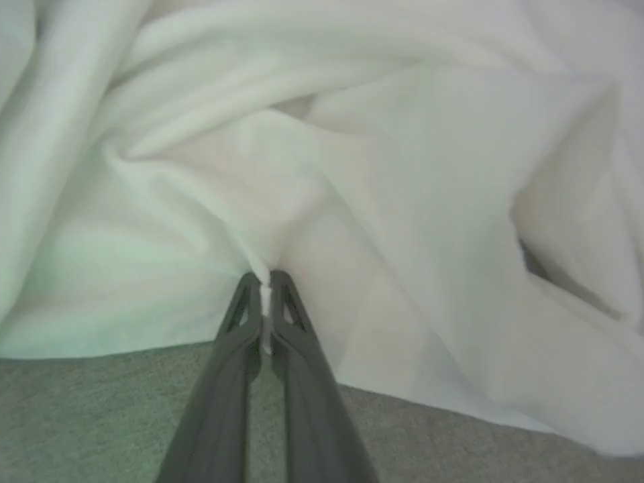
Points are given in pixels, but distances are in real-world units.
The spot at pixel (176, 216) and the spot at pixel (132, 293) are 2.8 centimetres apart.
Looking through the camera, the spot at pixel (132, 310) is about 9.6 centimetres away.
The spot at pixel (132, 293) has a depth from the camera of 9.7 centimetres.
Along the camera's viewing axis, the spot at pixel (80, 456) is 9.5 centimetres out.
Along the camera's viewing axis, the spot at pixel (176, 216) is 9.9 centimetres out.
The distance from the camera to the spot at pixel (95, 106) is 8.8 centimetres.
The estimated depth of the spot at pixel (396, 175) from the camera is 10.4 centimetres.
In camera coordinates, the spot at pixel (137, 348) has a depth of 9.7 centimetres.
